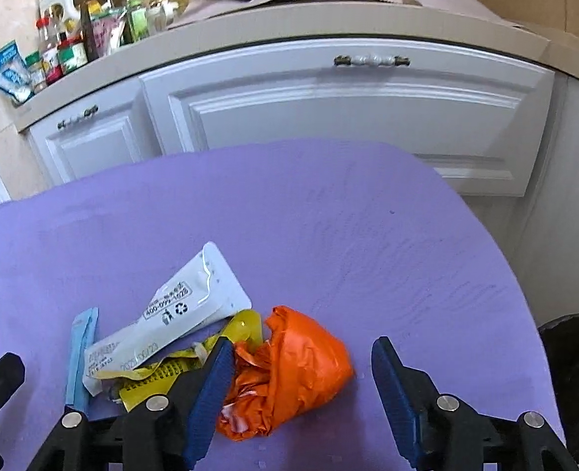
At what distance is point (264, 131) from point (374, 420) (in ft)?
1.612

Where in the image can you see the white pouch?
[184,310]

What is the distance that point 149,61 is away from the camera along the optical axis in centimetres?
45.9

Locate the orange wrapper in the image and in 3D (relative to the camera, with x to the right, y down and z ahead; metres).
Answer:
(299, 365), at (0.003, 0.047, 0.104)

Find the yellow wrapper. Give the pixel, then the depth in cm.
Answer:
(165, 370), 12.0 cm

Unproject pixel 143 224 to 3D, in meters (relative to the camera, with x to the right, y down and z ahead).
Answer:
(-0.130, -0.012, 0.250)

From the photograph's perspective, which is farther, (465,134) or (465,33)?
(465,134)

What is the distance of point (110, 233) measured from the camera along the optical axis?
0.814ft

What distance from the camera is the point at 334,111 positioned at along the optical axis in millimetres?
488

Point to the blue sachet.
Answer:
(81,360)

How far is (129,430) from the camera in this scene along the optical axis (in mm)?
58

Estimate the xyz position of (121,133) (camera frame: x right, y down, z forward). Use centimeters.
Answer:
(-35.6, -22.4, 55.6)

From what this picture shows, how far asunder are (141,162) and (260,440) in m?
0.350

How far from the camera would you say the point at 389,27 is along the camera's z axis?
0.408m

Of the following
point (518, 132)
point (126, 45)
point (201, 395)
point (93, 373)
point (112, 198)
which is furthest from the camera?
point (126, 45)

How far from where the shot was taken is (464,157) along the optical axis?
524 mm

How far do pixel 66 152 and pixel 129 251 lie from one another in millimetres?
582

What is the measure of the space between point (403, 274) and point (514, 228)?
0.691m

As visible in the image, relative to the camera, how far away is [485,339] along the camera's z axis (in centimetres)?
12.5

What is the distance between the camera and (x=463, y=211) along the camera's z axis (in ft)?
0.701

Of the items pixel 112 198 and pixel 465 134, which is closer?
pixel 112 198
